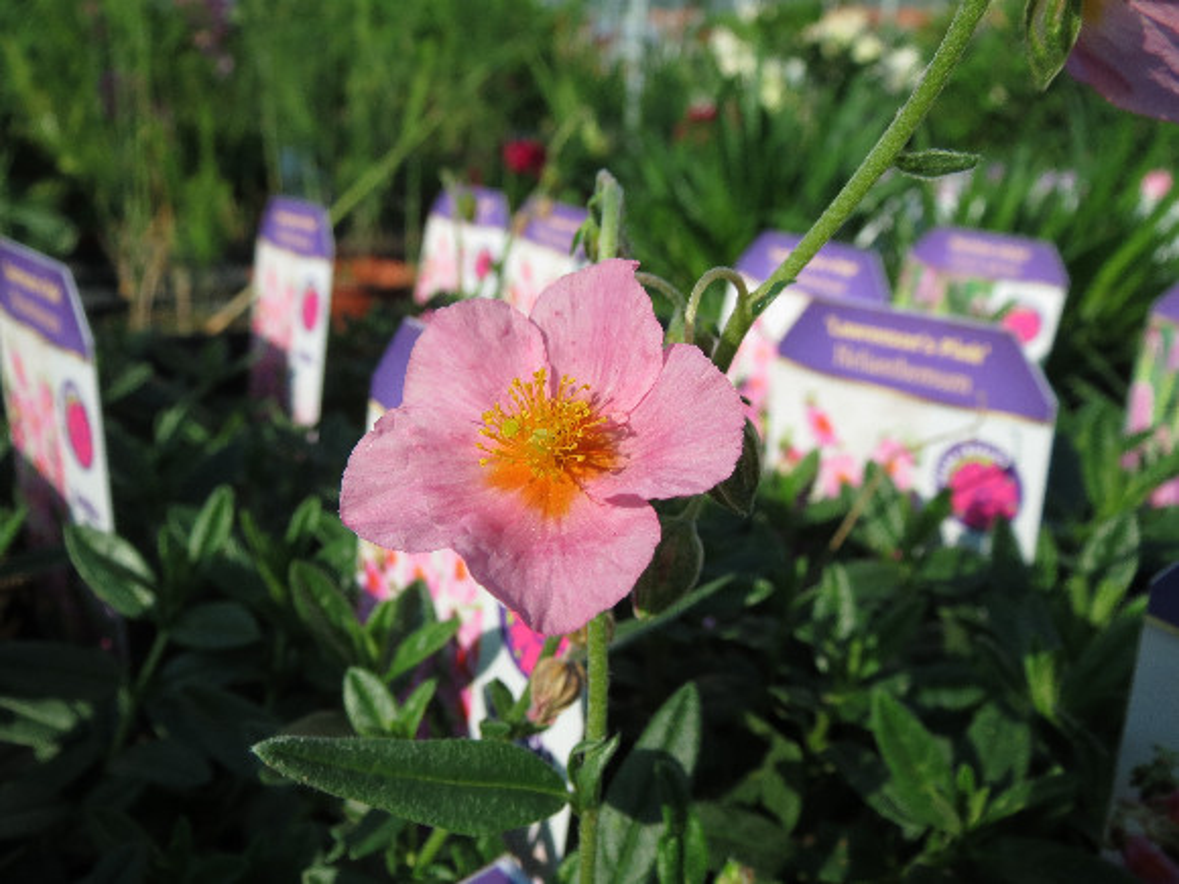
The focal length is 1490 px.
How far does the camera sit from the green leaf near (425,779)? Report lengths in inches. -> 4.4
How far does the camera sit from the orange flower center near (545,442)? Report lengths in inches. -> 4.3
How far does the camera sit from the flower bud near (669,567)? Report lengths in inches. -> 4.4
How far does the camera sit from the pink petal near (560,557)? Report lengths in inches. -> 4.1
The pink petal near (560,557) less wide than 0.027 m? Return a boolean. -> True
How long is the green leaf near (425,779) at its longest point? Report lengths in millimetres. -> 23
